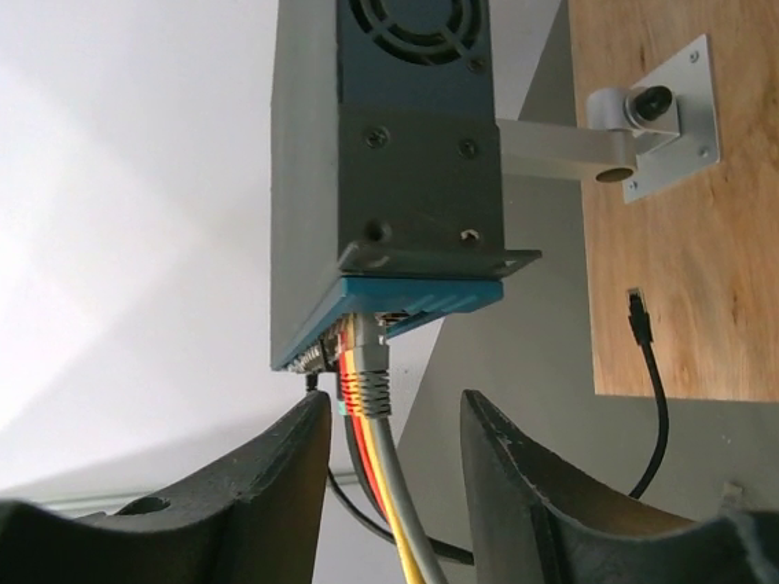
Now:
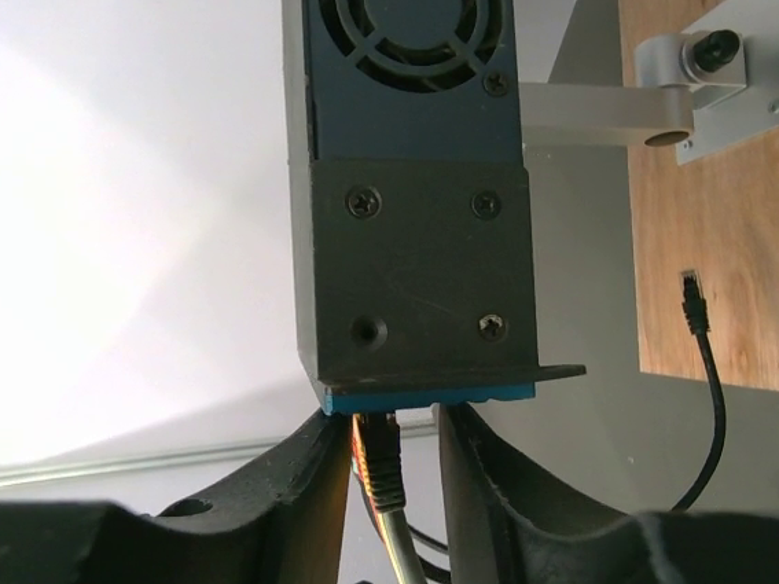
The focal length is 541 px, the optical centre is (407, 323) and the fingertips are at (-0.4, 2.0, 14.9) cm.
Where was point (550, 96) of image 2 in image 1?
[517, 131]
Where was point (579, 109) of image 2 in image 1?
[540, 143]
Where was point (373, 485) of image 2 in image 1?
[363, 394]
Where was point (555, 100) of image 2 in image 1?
[521, 135]
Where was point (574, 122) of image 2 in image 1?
[536, 155]
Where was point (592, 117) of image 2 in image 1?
[551, 151]
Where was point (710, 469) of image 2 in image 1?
[654, 468]
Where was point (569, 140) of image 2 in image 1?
[532, 172]
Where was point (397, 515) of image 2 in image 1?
[386, 426]
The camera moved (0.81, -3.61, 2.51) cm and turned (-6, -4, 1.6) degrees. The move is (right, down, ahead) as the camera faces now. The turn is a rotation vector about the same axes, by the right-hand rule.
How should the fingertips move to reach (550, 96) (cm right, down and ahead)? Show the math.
Same point in image 1: (517, 131)
Lens distortion: small
Corrected for the turn = (517, 131) rotated by (6, 4, -1.6) degrees = (556, 57)
Parallax in y = 57 - 96 = -39 px
Pixels from centre = 57 - 323 = -266 px
Depth = (focal length * move down - pixels from centre * move ahead) / parallax = (541 * (-3.61) - (-266) * 2.51) / (-39) = (-1953.01 - (-667.66)) / (-39) = -1285.35 / (-39) = 33.0 cm
Right of the camera = (x - centre x) * depth / focal length = (550 - 407) * 33.0 / 541 = 8.7 cm
Down from the camera = (y - centre y) * depth / focal length = (96 - 323) * 33.0 / 541 = -13.8 cm
From the fingertips = (right, down, depth) - fingertips = (8.7, -13.8, 33.0) - (-0.4, 2.0, 14.9) = (9.1, -15.8, 18.1) cm
Would the fingertips close on that exact spot? no
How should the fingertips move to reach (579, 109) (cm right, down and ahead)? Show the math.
Same point in image 1: (540, 143)
Lens distortion: small
Corrected for the turn = (540, 143) rotated by (6, 4, -1.6) degrees = (581, 69)
Parallax in y = 69 - 109 = -40 px
Pixels from centre = 69 - 323 = -254 px
Depth = (focal length * move down - pixels from centre * move ahead) / parallax = (541 * (-3.61) - (-254) * 2.51) / (-40) = (-1953.01 - (-637.54)) / (-40) = -1315.47 / (-40) = 32.9 cm
Right of the camera = (x - centre x) * depth / focal length = (579 - 407) * 32.9 / 541 = 10.5 cm
Down from the camera = (y - centre y) * depth / focal length = (109 - 323) * 32.9 / 541 = -13.0 cm
From the fingertips = (right, down, depth) - fingertips = (10.5, -13.0, 32.9) - (-0.4, 2.0, 14.9) = (10.9, -15.0, 18.0) cm
Would the fingertips close on that exact spot? no
